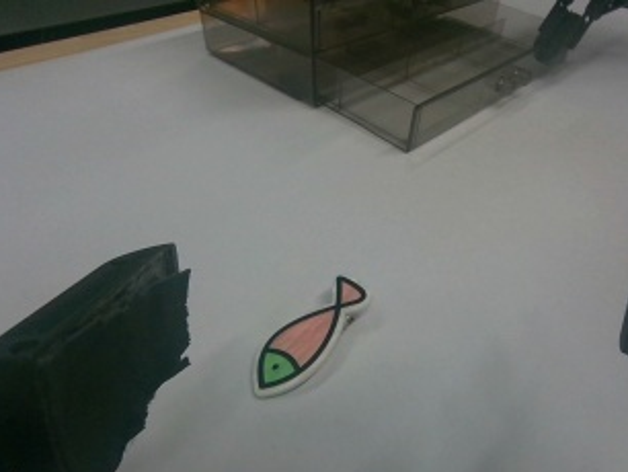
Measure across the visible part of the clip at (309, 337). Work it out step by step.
Actual size ≈ 5.5 cm
Endpoints: (255, 392), (359, 288)
Size in the image = √((359 - 255)² + (392 - 288)²) = 147 px
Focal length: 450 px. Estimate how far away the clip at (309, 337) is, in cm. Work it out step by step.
Depth = focal length × actual size / size in the image = 450 × 5.5 / 147 = 16.8 cm
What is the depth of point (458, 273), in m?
0.205
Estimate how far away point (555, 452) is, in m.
0.149
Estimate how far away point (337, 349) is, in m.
0.173
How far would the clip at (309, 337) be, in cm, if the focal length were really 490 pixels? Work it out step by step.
Depth = focal length × actual size / size in the image = 490 × 5.5 / 147 = 18.3 cm
